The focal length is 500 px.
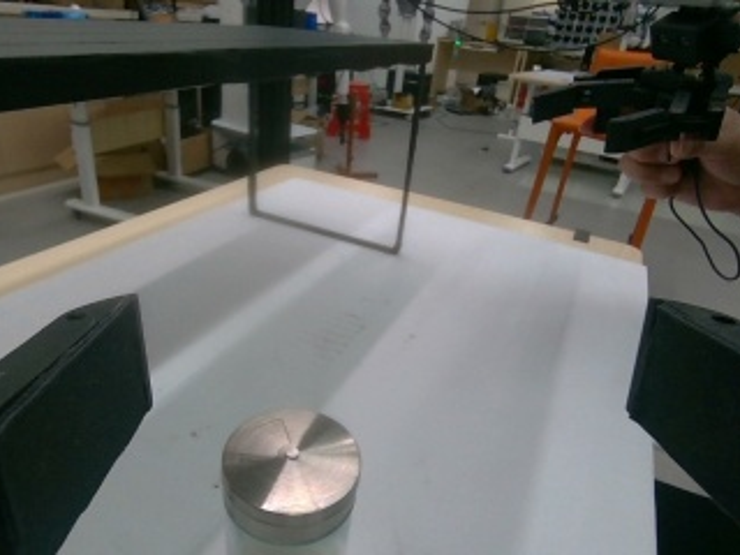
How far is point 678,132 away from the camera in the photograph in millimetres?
480

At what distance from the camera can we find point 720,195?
52.4 cm

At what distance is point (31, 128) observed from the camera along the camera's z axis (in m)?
2.609

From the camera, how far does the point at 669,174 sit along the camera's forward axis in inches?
20.20

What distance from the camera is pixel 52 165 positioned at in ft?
9.105

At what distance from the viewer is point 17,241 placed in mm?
2138

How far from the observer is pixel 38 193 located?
2.651 meters

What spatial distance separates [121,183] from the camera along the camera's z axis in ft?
9.426

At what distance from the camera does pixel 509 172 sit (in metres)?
3.896
